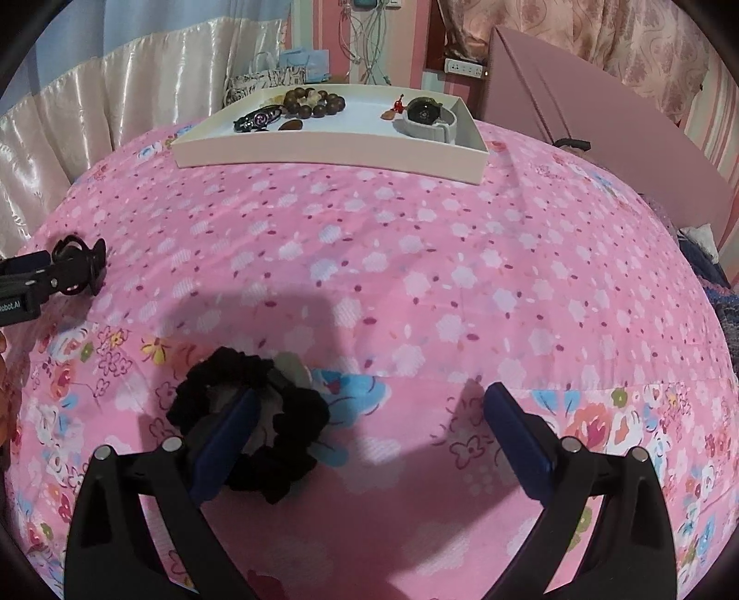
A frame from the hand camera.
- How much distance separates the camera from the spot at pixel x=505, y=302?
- 14.8 cm
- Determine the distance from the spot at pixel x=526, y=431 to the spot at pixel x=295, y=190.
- 21.6 cm
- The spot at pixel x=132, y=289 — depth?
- 14.4 cm
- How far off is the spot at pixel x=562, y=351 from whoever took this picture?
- 12.9 cm
